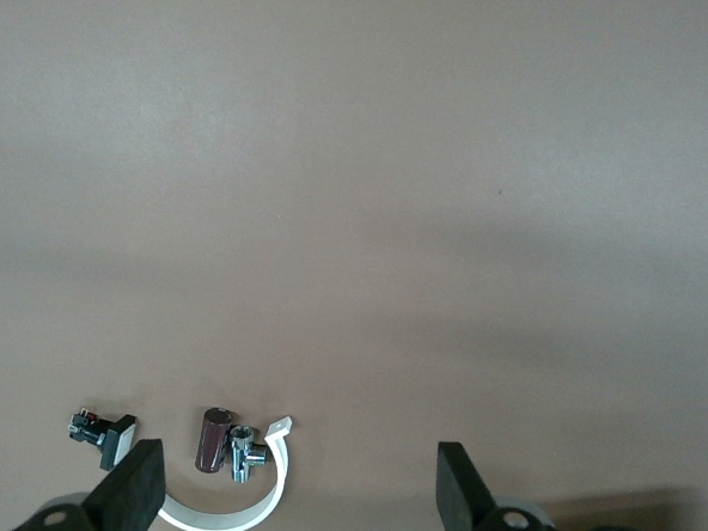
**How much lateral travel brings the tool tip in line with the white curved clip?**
135 millimeters left.

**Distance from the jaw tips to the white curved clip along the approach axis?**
329 millimeters.

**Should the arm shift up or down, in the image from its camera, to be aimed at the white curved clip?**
Down.

